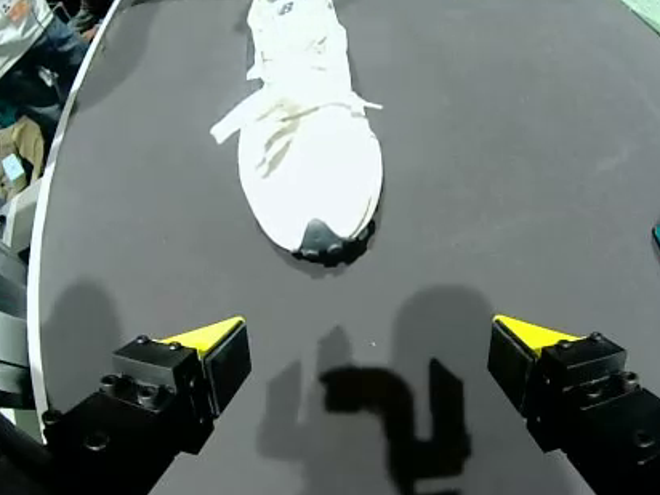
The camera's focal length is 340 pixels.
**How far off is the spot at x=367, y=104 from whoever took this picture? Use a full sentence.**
Seen from the camera, the spot at x=367, y=104 lies at a depth of 28.4 centimetres.

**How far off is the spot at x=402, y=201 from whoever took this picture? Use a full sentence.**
Seen from the camera, the spot at x=402, y=201 lies at a depth of 25.2 centimetres.

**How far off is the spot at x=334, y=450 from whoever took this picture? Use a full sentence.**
Seen from the camera, the spot at x=334, y=450 lies at a depth of 19.9 centimetres.

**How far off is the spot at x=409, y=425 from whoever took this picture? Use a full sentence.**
Seen from the camera, the spot at x=409, y=425 lies at a depth of 19.7 centimetres.

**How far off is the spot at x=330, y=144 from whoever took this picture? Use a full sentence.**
Seen from the camera, the spot at x=330, y=144 lies at a depth of 20.5 centimetres.

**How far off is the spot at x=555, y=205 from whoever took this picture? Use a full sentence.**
Seen from the camera, the spot at x=555, y=205 lies at a depth of 22.8 centimetres.

